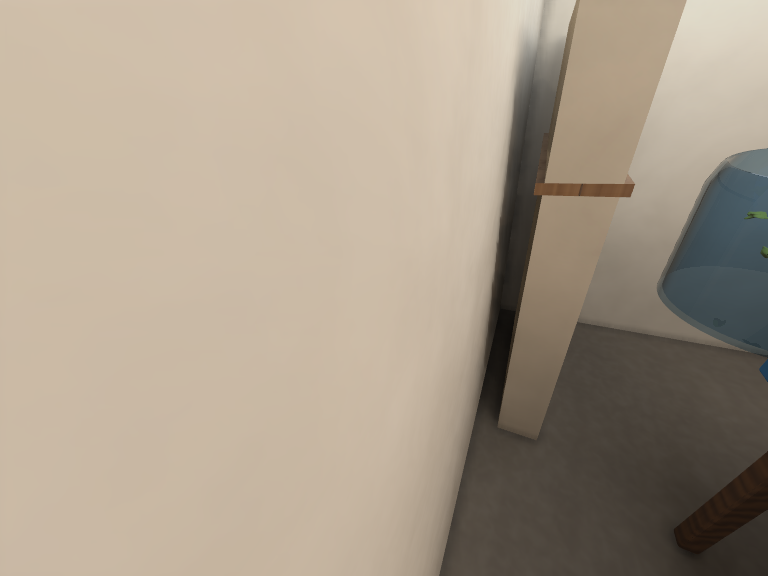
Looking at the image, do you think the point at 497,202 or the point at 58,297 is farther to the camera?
the point at 497,202

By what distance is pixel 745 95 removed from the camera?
3.489ft

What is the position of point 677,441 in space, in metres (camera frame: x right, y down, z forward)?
(1.203, 0.629, 1.191)

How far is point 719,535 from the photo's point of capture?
2.720 feet

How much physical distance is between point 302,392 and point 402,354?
12.9 centimetres

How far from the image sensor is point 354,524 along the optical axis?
20.9cm

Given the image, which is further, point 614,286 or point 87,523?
point 614,286

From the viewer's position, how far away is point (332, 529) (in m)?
0.178

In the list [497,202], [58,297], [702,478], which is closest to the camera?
[58,297]

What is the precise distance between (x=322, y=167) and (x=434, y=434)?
44.2 cm

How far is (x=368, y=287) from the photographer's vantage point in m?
0.170

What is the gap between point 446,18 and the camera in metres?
0.215

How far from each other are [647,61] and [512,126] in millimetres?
282

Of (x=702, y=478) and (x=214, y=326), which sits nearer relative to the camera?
(x=214, y=326)

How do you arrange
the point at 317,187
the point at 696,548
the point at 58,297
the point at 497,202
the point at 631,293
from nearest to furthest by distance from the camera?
the point at 58,297 < the point at 317,187 < the point at 497,202 < the point at 696,548 < the point at 631,293

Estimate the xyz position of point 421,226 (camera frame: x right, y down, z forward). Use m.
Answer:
(0.031, -0.050, 0.238)

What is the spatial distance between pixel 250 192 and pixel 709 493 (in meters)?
1.715

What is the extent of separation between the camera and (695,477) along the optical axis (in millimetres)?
1084

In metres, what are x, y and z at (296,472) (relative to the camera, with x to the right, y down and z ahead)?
(-0.040, 0.085, 0.134)

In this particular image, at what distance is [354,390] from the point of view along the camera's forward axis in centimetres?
17.5

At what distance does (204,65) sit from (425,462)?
47.3cm

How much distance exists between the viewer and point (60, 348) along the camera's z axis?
5.6 centimetres

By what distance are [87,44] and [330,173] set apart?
0.249 feet
